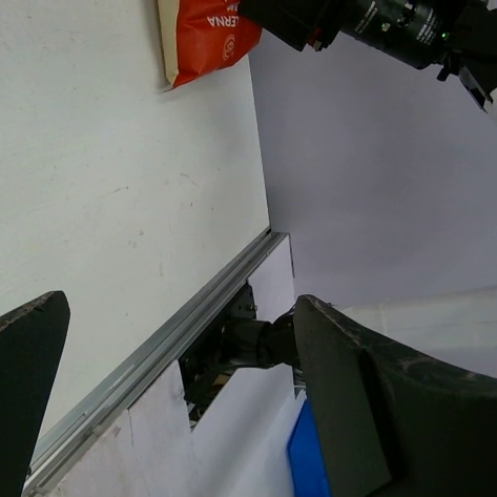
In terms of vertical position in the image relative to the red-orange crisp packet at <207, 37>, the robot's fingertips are further down.
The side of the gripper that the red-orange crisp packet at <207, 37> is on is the right.
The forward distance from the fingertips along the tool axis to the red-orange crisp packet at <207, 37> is 34 centimeters.
